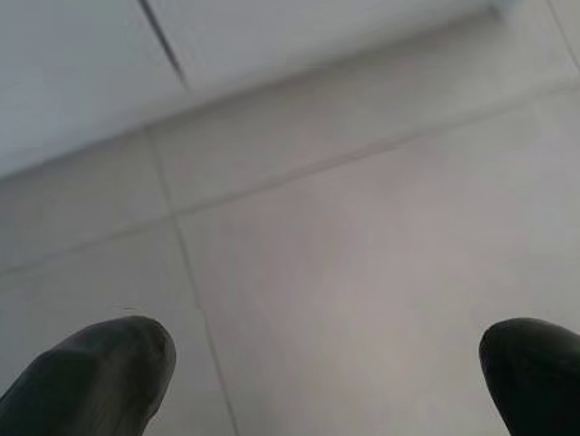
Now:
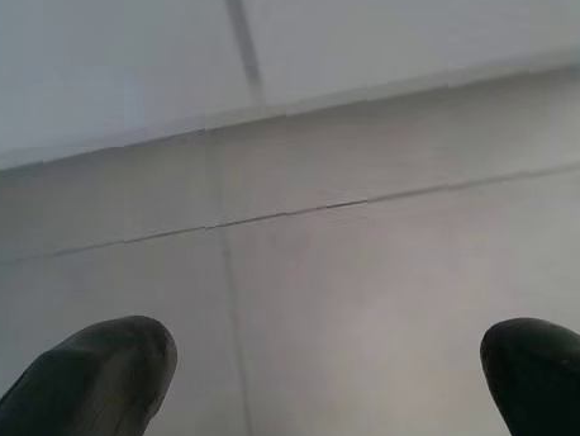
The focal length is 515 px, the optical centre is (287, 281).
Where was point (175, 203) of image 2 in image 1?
[123, 202]
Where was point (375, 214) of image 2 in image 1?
[321, 182]
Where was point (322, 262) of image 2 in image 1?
[277, 237]
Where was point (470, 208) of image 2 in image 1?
[413, 161]
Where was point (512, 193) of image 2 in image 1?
[451, 140]
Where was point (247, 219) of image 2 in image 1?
[197, 207]
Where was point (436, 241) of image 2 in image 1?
[384, 198]
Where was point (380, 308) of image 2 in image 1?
[340, 273]
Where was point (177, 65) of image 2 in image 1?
[94, 59]
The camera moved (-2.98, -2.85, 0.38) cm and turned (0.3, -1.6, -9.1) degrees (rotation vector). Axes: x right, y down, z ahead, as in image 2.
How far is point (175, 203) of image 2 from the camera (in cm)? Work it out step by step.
Match in image 1: (123, 202)
Lens distortion: small
Corrected for the turn = (123, 202) rotated by (-0.3, 1.6, 9.1) degrees = (153, 182)
Shift in x = 153 - 175 = -22 px
Pixels from centre = 153 - 287 = -134 px
Depth = (focal length × move right - pixels from centre × move ahead) / shift = (515 × (-2.98) - (-134) × 0.38) / (-22) = (-1534.7 - (-50.92)) / (-22) = -1483.78 / (-22) = 67.4 cm
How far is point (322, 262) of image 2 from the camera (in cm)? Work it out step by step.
Match in image 1: (277, 237)
Lens distortion: small
Corrected for the turn = (277, 237) rotated by (-0.3, 1.6, 9.1) degrees = (298, 240)
Shift in x = 298 - 322 = -24 px
Pixels from centre = 298 - 287 = 11 px
Depth = (focal length × move right - pixels from centre × move ahead) / shift = (515 × (-2.98) - 11 × 0.38) / (-24) = (-1534.7 - 4.18) / (-24) = -1538.88 / (-24) = 64.1 cm
